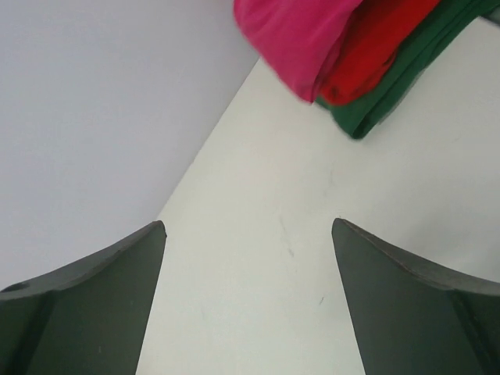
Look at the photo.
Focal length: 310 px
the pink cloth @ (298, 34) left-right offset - right: 0.047 meters
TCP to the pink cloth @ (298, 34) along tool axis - 0.225 meters
